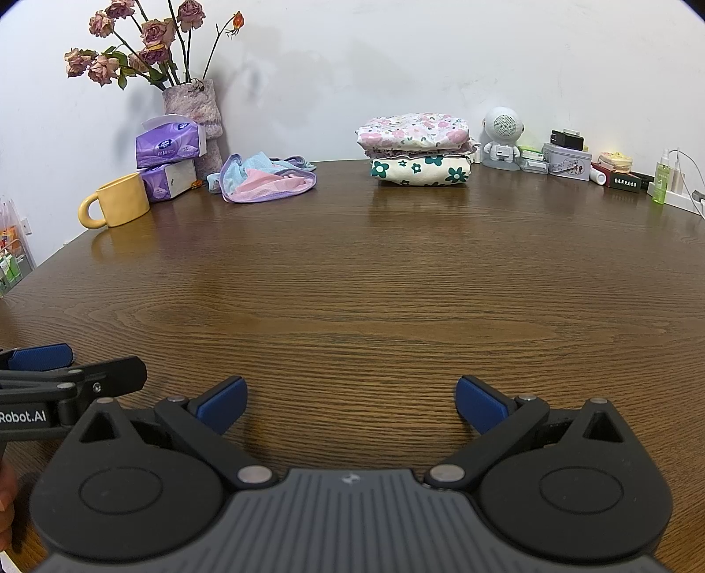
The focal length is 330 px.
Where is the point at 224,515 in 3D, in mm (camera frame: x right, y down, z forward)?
(-21, 35, 42)

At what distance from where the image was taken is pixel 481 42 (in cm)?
49.4

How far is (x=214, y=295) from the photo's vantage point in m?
0.249

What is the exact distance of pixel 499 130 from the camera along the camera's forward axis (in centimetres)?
54.7

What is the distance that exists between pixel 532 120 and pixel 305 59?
1.695 feet

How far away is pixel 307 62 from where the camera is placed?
58.1 cm

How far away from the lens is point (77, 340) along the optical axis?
8.24 inches

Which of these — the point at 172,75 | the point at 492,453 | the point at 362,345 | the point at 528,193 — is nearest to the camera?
the point at 492,453

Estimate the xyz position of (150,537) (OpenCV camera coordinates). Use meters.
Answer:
(-0.031, 0.037, 0.034)

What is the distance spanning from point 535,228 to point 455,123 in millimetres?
208

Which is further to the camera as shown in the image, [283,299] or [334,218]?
[334,218]

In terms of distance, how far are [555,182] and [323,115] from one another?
1.657 ft

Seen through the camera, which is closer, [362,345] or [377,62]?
[362,345]

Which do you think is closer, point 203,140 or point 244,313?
point 244,313

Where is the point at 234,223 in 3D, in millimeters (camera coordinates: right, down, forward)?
(-149, -95, 389)

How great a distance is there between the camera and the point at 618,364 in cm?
15.4

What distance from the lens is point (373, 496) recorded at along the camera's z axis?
1.97 inches

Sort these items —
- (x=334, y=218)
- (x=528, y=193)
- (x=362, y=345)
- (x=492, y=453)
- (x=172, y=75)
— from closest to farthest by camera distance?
1. (x=492, y=453)
2. (x=362, y=345)
3. (x=334, y=218)
4. (x=528, y=193)
5. (x=172, y=75)

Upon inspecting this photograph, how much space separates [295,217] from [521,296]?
0.883ft

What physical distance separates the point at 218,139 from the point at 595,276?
32.21 inches

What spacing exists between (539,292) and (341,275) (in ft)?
0.515

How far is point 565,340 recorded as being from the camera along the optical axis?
0.586ft

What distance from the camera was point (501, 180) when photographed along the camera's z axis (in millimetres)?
505
